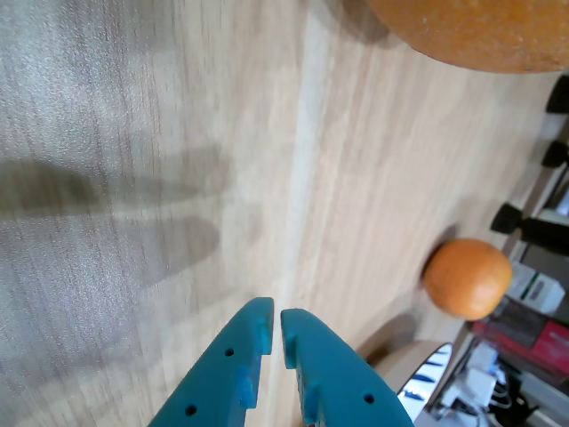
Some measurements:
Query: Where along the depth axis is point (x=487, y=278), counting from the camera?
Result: 29.4 cm
